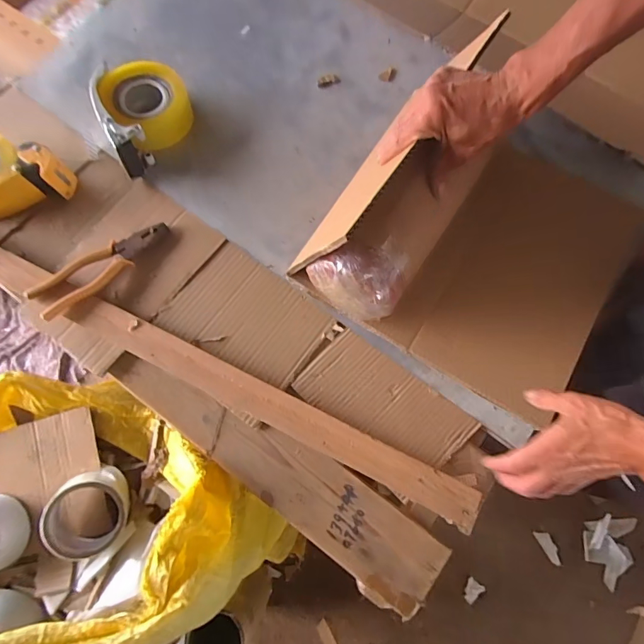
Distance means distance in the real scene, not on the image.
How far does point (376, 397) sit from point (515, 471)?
0.581 feet

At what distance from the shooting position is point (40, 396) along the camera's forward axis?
534 mm

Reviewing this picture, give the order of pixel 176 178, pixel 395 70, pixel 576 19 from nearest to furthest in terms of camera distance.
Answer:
pixel 576 19, pixel 176 178, pixel 395 70

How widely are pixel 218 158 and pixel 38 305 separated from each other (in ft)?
1.067

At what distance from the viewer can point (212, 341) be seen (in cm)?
54.1

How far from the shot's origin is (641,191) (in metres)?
0.629

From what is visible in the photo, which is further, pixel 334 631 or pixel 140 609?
pixel 334 631

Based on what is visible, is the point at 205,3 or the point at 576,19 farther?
the point at 205,3

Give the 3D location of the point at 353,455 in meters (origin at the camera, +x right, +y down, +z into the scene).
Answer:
(0.038, 0.161, 0.492)

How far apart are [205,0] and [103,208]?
0.438m

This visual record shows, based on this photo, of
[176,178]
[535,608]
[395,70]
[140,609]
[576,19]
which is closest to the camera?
[576,19]

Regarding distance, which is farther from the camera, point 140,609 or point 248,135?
point 248,135

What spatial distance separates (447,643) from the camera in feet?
3.545

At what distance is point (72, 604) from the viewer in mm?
492

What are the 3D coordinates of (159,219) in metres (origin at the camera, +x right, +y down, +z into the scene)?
(-0.234, -0.148, 0.587)

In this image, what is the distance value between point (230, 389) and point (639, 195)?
67.8 centimetres

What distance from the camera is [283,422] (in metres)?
0.503

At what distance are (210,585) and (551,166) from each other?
2.630 ft

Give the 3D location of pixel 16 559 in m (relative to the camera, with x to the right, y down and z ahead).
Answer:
(-0.378, 0.293, 0.503)

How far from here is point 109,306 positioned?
536 millimetres

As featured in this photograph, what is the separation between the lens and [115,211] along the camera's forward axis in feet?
1.957

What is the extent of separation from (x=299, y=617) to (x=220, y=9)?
1406 mm

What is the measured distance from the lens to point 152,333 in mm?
529
